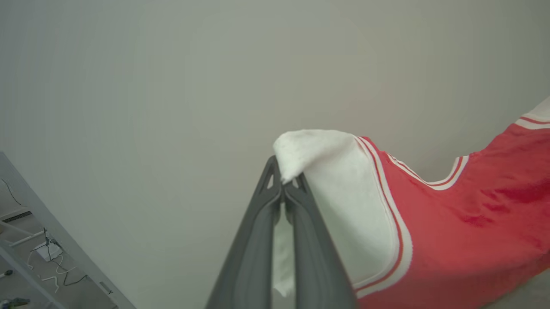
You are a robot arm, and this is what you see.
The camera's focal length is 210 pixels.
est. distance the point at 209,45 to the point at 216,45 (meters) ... 0.011
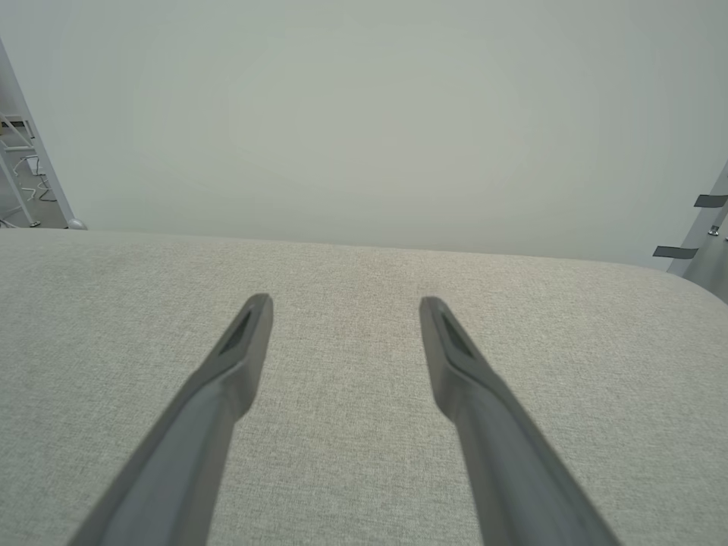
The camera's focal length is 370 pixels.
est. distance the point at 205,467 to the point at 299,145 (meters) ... 0.610
